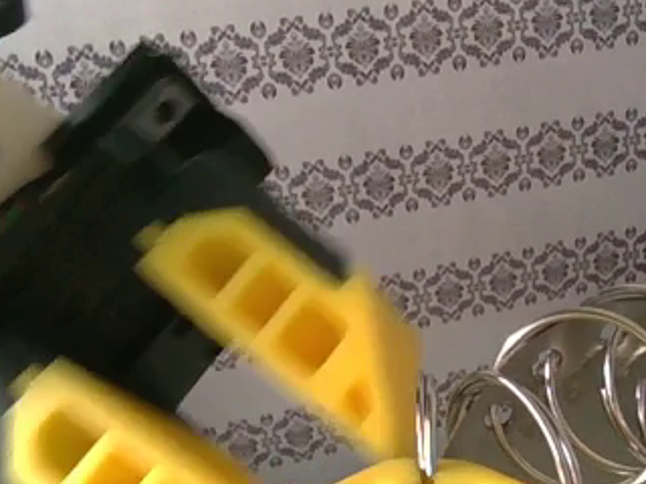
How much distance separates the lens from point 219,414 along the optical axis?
0.847 m

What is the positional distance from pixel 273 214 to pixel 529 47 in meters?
0.644

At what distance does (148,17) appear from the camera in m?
0.683

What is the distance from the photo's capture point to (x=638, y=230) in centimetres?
83.5

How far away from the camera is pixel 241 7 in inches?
27.13

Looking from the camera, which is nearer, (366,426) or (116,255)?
(366,426)

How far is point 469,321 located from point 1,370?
0.733 meters

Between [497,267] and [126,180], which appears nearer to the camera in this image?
[126,180]

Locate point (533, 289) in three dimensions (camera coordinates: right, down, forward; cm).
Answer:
(22.9, 5.1, 84.5)

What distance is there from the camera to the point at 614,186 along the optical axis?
2.654 ft

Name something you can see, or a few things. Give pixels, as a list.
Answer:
- keyring (422, 420)

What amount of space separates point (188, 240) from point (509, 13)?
637 mm

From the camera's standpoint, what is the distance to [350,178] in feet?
2.510

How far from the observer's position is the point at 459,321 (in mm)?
848

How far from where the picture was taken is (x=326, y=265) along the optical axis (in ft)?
0.491

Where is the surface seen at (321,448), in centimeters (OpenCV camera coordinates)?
(0.1, 22.4, 88.4)

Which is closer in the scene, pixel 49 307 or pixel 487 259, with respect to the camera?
pixel 49 307

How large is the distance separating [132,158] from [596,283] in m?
0.771
